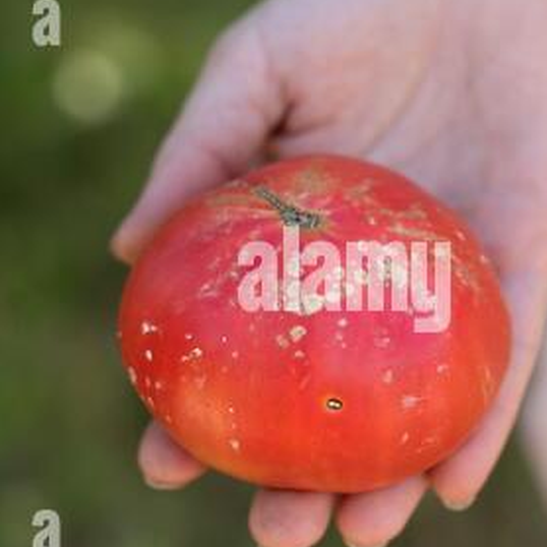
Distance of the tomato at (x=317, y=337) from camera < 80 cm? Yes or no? yes
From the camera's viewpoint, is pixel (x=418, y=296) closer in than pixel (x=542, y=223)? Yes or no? yes
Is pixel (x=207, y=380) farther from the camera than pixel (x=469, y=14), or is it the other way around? I'd go with pixel (x=469, y=14).
